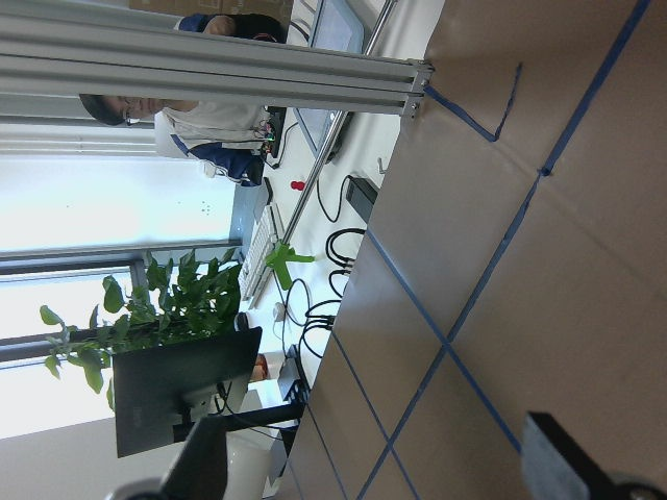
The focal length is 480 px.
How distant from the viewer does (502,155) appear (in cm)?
50.8

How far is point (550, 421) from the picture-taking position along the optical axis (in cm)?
13.6

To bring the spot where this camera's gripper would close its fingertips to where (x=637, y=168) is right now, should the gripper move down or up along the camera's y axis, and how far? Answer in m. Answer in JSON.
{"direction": "up", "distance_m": 0.123}

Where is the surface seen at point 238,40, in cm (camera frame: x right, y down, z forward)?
(-9.8, -21.2, 48.8)

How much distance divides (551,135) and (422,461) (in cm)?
47.0

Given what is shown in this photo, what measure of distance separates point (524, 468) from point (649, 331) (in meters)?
0.308

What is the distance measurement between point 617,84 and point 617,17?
0.054 meters

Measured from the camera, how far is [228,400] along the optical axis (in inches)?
48.96

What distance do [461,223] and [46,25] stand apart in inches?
18.00

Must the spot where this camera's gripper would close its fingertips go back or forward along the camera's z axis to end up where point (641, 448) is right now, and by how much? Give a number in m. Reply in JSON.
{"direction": "forward", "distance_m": 0.236}

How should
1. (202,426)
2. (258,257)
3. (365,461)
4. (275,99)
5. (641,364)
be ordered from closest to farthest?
(202,426)
(641,364)
(275,99)
(365,461)
(258,257)

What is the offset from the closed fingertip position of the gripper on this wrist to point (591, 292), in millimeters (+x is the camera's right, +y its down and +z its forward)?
(214, -20, 267)

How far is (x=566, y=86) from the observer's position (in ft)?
1.425

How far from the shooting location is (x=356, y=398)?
2.773 feet

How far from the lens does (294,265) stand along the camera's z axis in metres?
1.261

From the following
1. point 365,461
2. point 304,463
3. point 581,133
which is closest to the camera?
point 581,133

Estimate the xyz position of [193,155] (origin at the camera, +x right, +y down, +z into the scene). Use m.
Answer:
(-0.500, -0.332, 1.705)

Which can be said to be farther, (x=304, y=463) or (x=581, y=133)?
(x=304, y=463)

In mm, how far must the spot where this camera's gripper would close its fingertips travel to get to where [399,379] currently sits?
577

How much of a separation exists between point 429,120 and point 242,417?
0.879m

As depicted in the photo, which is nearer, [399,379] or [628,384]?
[628,384]

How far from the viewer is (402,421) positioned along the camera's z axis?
2.359ft

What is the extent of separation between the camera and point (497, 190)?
20.36 inches

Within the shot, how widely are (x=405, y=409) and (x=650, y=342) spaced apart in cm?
39.1

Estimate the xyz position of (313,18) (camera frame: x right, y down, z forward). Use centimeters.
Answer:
(-4.9, -50.4, 105.3)

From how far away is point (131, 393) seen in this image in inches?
41.67

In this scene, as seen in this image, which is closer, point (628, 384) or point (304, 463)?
point (628, 384)
